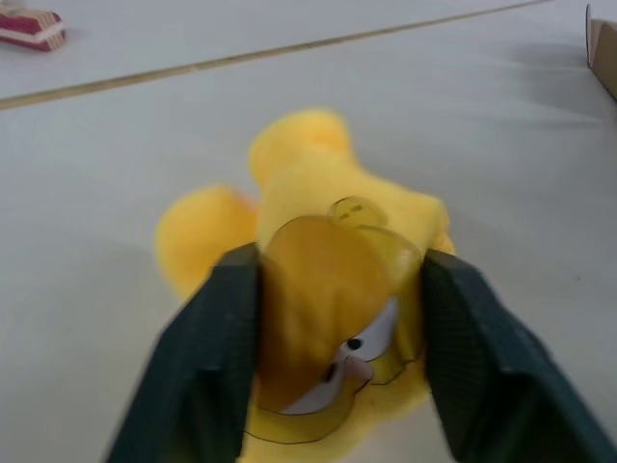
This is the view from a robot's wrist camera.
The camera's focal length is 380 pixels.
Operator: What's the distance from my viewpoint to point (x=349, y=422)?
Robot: 0.086 m.
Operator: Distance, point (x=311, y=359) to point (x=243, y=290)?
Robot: 0.022 m.
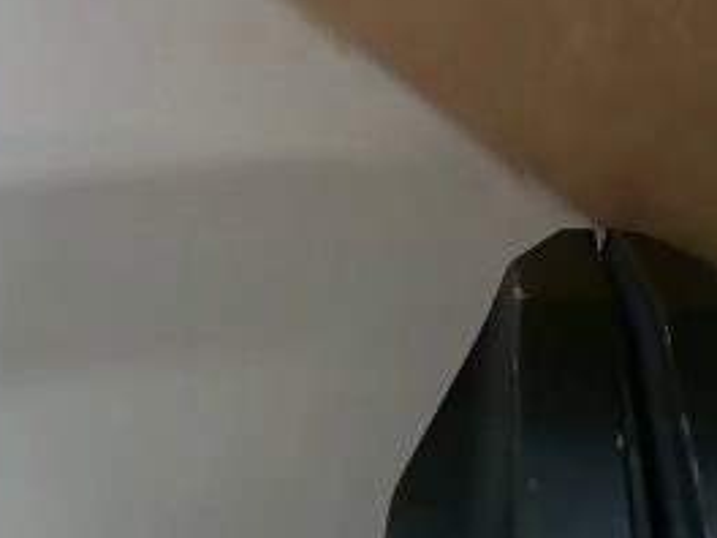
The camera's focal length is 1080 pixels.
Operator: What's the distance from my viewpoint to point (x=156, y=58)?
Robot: 0.105 m.
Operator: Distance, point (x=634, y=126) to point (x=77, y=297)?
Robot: 0.049 m.
